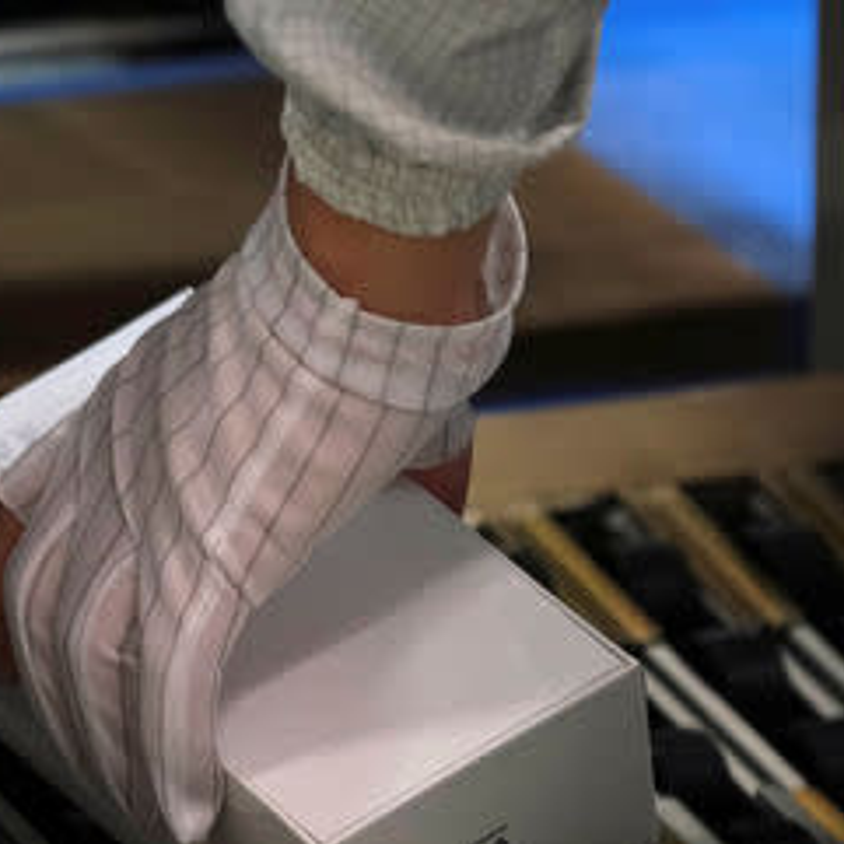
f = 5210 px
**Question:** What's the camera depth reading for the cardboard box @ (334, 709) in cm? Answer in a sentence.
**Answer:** The z-distance from the camera to the cardboard box @ (334, 709) is 136 cm.

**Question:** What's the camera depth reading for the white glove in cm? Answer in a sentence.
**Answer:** The z-distance from the camera to the white glove is 130 cm.

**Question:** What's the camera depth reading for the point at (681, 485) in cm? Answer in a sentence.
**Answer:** The z-distance from the camera to the point at (681, 485) is 171 cm.

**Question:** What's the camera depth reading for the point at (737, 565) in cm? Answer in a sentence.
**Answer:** The z-distance from the camera to the point at (737, 565) is 166 cm.

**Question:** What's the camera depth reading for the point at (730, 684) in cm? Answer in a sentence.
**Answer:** The z-distance from the camera to the point at (730, 684) is 158 cm.

